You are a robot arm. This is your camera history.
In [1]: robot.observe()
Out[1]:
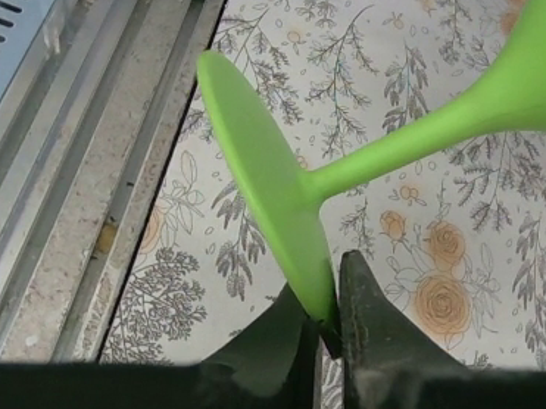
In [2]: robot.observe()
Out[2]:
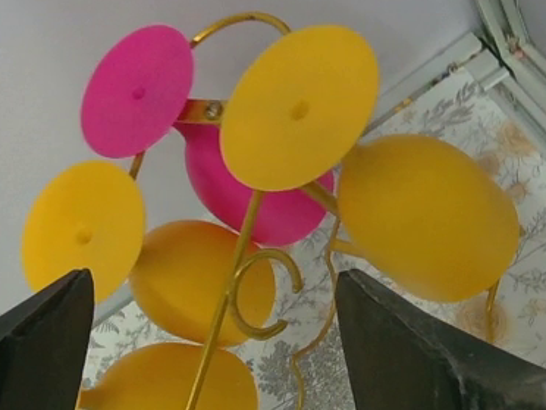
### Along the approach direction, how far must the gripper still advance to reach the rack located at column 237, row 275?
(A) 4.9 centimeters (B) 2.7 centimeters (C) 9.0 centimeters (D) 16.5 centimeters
(A)

